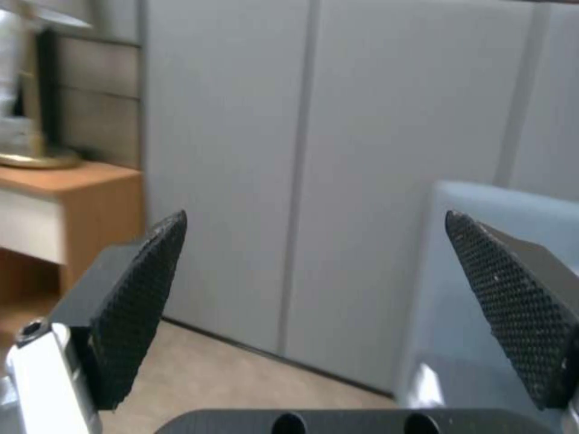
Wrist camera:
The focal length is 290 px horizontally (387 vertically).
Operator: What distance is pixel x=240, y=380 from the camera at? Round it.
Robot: around 102 cm
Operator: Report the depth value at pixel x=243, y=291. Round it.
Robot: around 112 cm
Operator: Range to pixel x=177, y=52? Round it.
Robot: around 97 cm
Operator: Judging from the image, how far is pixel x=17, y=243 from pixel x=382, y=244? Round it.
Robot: around 108 cm
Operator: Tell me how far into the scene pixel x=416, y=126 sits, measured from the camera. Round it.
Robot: around 84 cm
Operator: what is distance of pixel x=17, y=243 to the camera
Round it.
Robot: around 83 cm
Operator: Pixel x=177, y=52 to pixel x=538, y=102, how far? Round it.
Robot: around 106 cm
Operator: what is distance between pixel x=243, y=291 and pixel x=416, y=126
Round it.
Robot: around 73 cm
